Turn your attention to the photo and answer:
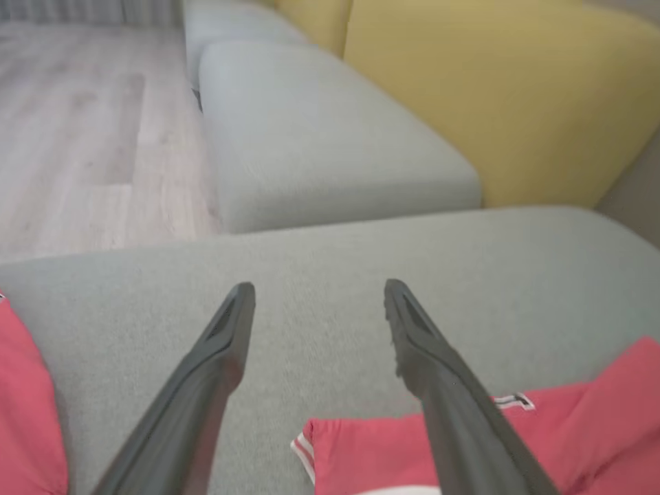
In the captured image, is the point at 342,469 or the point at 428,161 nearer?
the point at 342,469

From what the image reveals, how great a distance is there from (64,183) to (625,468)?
1.42 m

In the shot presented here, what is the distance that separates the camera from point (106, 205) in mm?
1000

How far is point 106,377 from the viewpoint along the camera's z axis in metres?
0.26

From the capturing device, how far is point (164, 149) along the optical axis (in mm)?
1319

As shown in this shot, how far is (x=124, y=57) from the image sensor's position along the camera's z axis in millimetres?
2151

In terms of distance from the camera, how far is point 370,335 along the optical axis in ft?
1.09

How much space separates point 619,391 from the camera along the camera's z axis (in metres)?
0.31

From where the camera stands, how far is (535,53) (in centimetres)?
71.0

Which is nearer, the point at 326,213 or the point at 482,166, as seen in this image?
the point at 326,213

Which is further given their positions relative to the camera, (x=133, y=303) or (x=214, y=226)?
(x=214, y=226)

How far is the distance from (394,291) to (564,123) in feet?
2.55

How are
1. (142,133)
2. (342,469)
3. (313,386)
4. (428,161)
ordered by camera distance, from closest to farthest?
(342,469) < (313,386) < (428,161) < (142,133)

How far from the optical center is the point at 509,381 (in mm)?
317

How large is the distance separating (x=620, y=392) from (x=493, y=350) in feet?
0.38

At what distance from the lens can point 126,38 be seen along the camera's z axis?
2516 mm

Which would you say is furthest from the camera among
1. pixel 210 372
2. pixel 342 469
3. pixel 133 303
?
pixel 133 303

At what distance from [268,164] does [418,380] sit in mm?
617

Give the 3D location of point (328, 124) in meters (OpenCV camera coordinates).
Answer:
(-0.005, -0.281, 0.780)

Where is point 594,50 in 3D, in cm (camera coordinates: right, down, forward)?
(48.8, -36.5, 62.5)

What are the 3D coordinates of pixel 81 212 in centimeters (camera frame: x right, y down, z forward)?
(-73.9, -10.4, 96.0)

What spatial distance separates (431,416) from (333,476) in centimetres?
19.4

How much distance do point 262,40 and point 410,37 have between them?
0.68 metres
